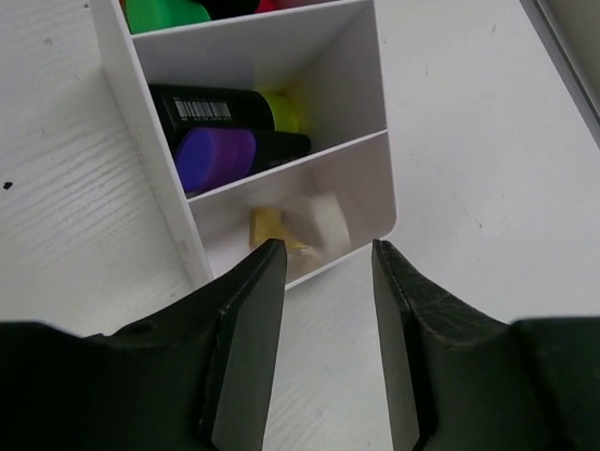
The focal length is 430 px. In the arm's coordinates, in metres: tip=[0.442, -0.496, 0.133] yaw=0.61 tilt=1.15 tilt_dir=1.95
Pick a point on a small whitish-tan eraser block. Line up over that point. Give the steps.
Small whitish-tan eraser block: at (268, 227)
Where the gripper would land: (248, 263)
Offset right in the picture ≈ 0.007 m
Offset up in the picture ≈ 0.021 m
Picture right, in the arm's axes = (cos(yaw), sin(yaw)) = (cos(0.61), sin(0.61)) = (0.820, 0.573)
Picture up, in the arm's axes = (-sin(yaw), cos(yaw)) = (-0.573, 0.820)
Move = offset right * picture right + offset up * picture up = 0.007 * (0.820, 0.573) + 0.021 * (-0.573, 0.820) = (-0.006, 0.021) m
New position = tip + move = (0.442, -0.496) + (-0.006, 0.021) = (0.436, -0.475) m
Distance to move = sqrt((-0.006)^2 + 0.021^2) = 0.022 m
Lined up before moving (within 0.02 m)? 0.022 >= 0.02, so no
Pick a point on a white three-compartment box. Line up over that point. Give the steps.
White three-compartment box: at (311, 51)
Where the gripper would land: (248, 263)
Offset right in the picture ≈ 0.005 m
Offset up in the picture ≈ 0.095 m
Picture right, in the arm's axes = (cos(yaw), sin(yaw)) = (cos(0.61), sin(0.61)) = (0.820, 0.573)
Picture up, in the arm's axes = (-sin(yaw), cos(yaw)) = (-0.573, 0.820)
Move = offset right * picture right + offset up * picture up = 0.005 * (0.820, 0.573) + 0.095 * (-0.573, 0.820) = (-0.050, 0.081) m
New position = tip + move = (0.442, -0.496) + (-0.050, 0.081) = (0.392, -0.415) m
Distance to move = sqrt((-0.050)^2 + 0.081^2) = 0.095 m
Lined up before moving (within 0.02 m)? 0.095 >= 0.02, so no
